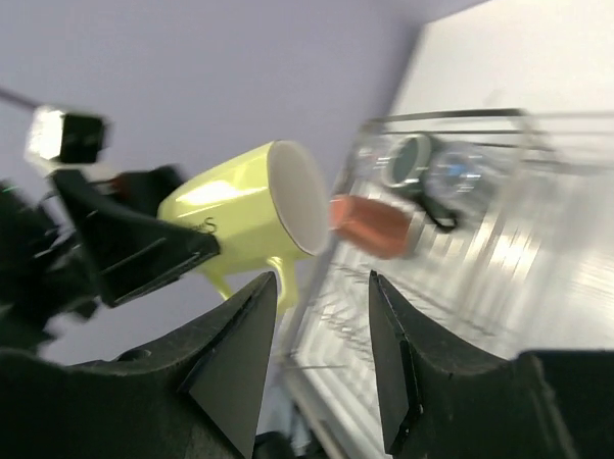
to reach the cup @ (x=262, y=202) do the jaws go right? No
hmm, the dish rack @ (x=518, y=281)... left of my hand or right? Right
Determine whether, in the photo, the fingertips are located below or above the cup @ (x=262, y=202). Below
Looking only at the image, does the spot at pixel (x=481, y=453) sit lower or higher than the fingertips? Lower
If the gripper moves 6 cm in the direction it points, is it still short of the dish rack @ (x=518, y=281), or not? Yes
